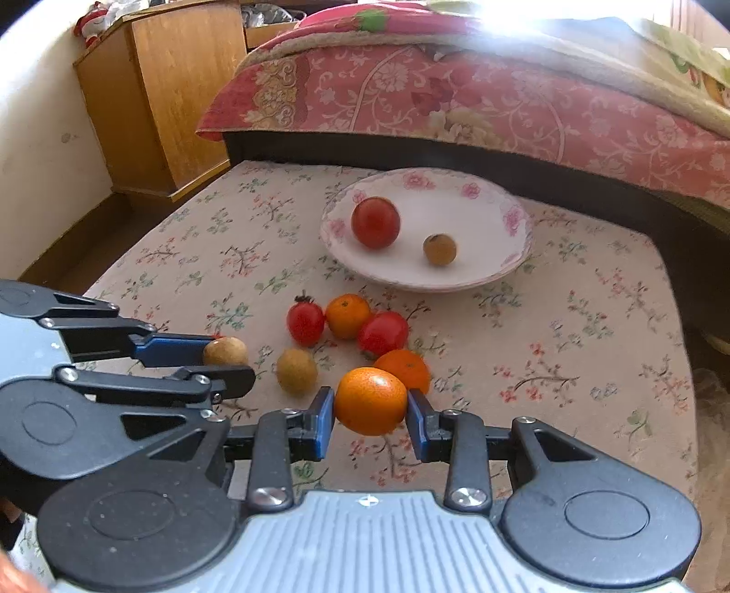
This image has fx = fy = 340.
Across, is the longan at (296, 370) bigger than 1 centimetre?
yes

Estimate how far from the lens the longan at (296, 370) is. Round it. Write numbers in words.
twenty centimetres

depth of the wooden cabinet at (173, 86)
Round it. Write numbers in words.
fifty-eight centimetres

